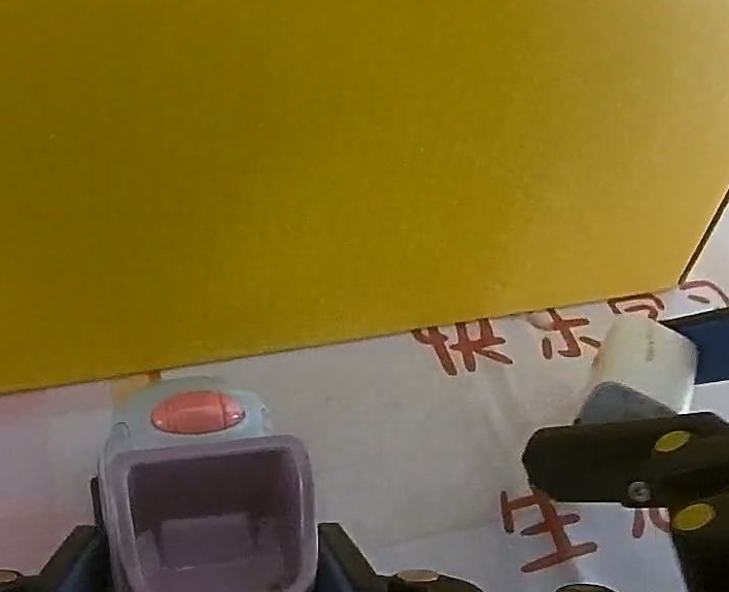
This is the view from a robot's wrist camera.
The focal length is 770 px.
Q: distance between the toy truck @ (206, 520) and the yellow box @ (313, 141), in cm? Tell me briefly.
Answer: Somewhere around 8.0 cm.
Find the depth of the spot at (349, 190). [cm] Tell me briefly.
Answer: It's roughly 17.4 cm from the lens.
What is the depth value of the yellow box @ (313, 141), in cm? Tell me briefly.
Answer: The depth is 16.0 cm.
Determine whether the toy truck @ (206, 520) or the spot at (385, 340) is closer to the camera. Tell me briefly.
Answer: The toy truck @ (206, 520) is the nearer one.
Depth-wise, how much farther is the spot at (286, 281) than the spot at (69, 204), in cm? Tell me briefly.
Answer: 4.1 cm, approximately.
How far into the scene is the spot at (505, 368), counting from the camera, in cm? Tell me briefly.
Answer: Roughly 22.2 cm.
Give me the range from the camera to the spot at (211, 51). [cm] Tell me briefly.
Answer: Maybe 13.5 cm.
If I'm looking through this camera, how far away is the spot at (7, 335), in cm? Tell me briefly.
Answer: The depth is 16.6 cm.
